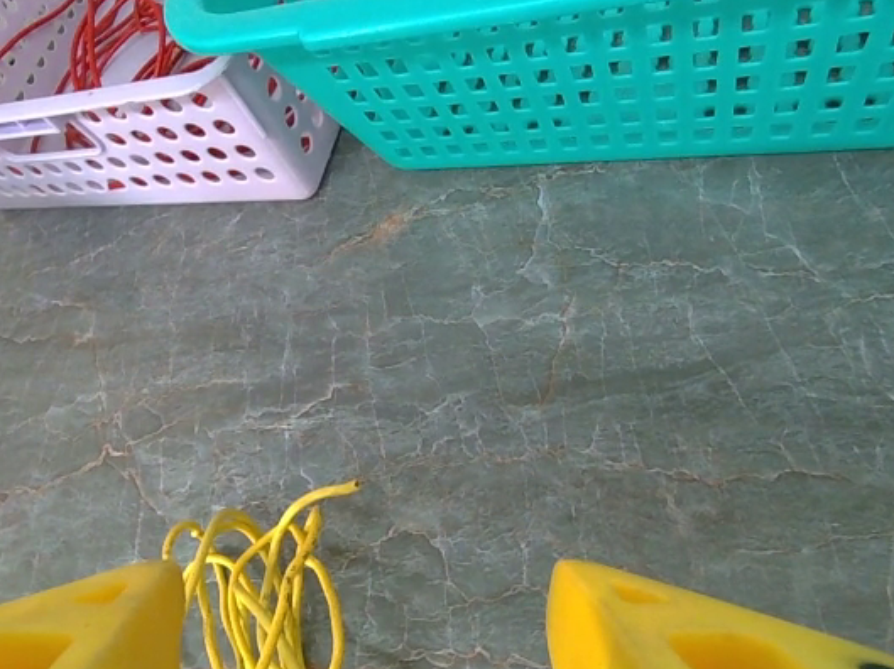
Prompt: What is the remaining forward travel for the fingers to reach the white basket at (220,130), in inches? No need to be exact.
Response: Something like 8 in.

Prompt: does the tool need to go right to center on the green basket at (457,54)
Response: yes

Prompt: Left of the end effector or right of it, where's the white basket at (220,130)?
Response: Left, I think.

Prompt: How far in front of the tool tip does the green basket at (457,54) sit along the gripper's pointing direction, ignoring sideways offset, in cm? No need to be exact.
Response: Roughly 14 cm ahead of the tips.

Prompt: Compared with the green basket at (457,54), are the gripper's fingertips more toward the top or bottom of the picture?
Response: The gripper's fingertips are nearer the bottom of the picture than the green basket at (457,54).

